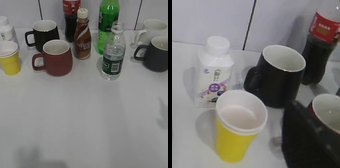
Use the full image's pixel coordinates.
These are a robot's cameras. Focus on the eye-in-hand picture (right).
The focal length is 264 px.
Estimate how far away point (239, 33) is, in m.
0.627
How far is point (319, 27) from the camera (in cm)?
50.9
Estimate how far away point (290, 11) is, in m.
0.599
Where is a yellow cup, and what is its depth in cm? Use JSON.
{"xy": [239, 130], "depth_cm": 33.5}
